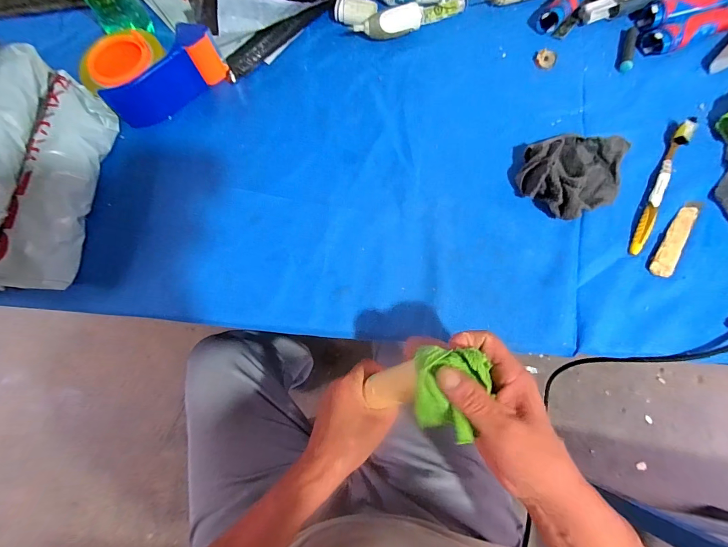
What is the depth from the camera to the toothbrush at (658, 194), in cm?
38.3
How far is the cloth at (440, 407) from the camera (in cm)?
26.1
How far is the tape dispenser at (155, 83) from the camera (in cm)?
42.9
